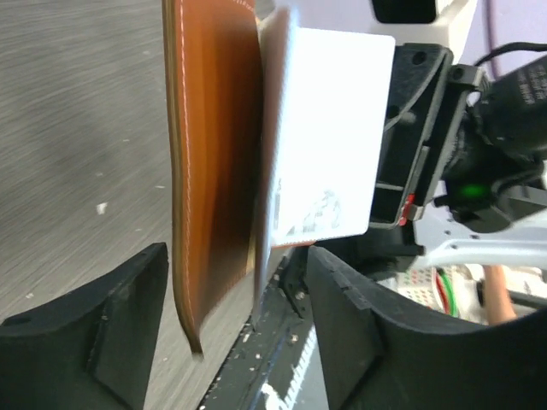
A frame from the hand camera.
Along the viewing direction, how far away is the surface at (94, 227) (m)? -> 0.271
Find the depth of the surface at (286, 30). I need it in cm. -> 11.4
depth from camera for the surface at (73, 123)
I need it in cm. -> 27.3
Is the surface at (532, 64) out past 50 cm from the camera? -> No
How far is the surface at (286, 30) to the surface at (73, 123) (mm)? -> 225
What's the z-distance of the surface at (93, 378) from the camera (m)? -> 0.072
